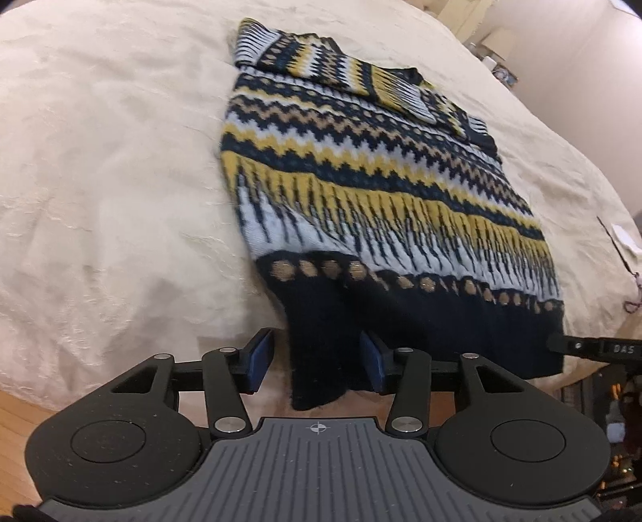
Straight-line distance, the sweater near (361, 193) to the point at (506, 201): 22.2 cm.
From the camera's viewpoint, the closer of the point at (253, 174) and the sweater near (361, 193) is the point at (253, 174).
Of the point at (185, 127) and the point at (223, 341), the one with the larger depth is the point at (185, 127).
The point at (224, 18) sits 31.3 cm from the camera.
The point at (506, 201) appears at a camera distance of 31.4 cm.
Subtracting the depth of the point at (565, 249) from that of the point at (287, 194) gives -16.0 cm.
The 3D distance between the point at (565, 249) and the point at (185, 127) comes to 52.3 cm.
